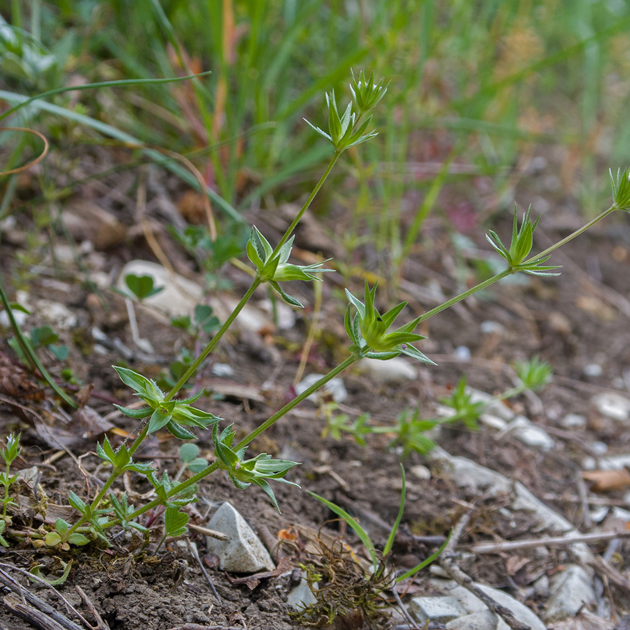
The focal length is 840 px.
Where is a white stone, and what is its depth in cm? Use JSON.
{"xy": [511, 489], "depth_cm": 23.0}
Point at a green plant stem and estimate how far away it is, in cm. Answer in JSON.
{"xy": [249, 437], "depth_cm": 15.7}
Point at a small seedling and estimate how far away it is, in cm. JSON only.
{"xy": [5, 475], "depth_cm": 17.2}
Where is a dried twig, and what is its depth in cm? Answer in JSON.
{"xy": [549, 541], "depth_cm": 21.3}
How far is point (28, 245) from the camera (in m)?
0.267
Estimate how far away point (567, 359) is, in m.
0.345
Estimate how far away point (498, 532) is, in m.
0.221
